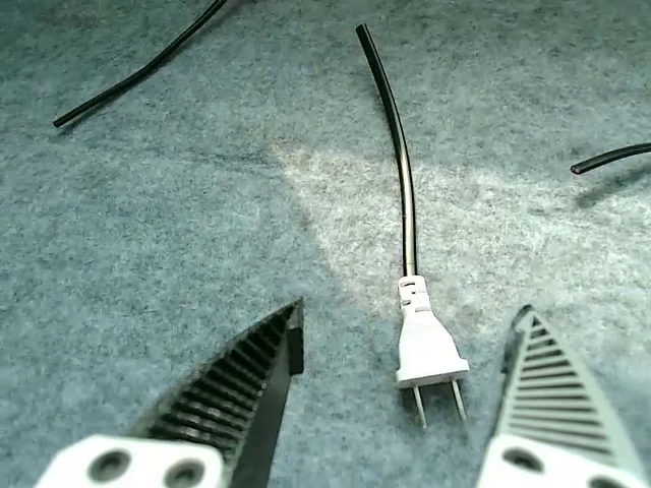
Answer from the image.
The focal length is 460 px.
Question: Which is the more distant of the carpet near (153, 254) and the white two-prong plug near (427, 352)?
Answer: The carpet lies farther out.

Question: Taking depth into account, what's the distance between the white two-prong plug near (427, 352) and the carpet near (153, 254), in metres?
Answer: Somewhere around 0.120 m.

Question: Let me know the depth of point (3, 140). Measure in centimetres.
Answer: 23.7 cm from the camera.

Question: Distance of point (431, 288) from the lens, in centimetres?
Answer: It's about 17.4 cm away.

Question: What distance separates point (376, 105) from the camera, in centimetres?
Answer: I'd estimate 21.7 cm.

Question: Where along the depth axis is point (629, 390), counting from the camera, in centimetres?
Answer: 15.0 cm or so.

